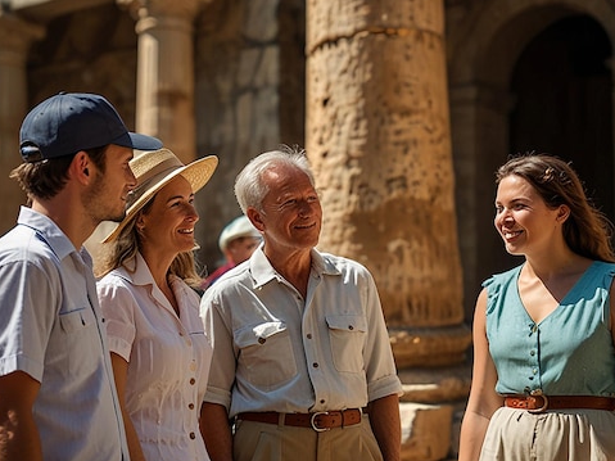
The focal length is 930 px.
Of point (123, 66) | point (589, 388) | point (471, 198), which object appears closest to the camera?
point (589, 388)

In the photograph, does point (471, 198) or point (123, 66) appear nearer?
point (471, 198)

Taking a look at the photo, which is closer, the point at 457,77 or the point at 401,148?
the point at 401,148

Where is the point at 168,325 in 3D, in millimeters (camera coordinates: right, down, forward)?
(-452, 310, 3055)

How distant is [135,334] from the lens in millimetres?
2944

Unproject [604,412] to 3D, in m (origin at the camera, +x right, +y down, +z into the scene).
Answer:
(0.96, 0.59, 2.98)

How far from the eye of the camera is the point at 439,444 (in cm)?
618

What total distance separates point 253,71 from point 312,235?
745 centimetres

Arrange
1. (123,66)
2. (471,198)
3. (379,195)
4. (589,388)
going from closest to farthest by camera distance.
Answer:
(589,388) → (379,195) → (471,198) → (123,66)

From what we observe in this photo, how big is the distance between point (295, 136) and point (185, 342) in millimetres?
7402

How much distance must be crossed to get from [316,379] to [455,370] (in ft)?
11.8

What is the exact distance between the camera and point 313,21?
22.1ft

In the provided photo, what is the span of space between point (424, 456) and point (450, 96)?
483 centimetres

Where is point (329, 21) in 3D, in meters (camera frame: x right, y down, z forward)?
(0.15, -1.47, 6.54)

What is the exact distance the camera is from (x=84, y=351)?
94.0 inches

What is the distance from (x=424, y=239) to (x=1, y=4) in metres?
7.83

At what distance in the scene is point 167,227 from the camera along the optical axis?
3.20 metres

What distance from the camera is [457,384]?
644 centimetres

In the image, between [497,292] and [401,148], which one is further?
[401,148]

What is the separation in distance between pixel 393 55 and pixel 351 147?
0.69m

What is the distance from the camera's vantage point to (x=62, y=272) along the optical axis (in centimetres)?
239

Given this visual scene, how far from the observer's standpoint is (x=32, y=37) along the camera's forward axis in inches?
487

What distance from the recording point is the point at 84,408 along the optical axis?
2371 millimetres
